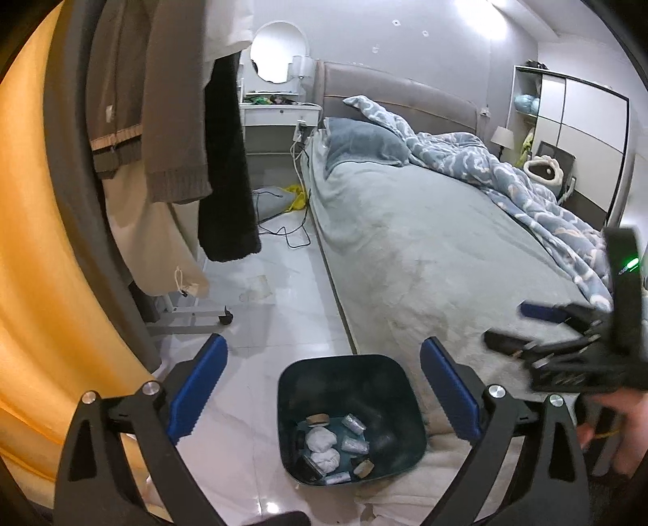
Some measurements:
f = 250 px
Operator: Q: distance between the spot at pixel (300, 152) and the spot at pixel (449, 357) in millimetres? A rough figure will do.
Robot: 1631 millimetres
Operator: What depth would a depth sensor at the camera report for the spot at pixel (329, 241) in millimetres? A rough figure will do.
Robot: 925 millimetres
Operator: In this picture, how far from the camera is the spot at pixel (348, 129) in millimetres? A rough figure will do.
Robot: 1094 millimetres
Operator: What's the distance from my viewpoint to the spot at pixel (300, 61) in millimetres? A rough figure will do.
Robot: 1220 millimetres
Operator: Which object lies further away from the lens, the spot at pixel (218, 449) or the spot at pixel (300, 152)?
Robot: the spot at pixel (300, 152)
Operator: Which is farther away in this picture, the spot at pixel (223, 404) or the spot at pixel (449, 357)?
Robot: the spot at pixel (223, 404)
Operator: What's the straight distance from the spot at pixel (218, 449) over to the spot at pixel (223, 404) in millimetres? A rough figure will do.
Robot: 132 millimetres
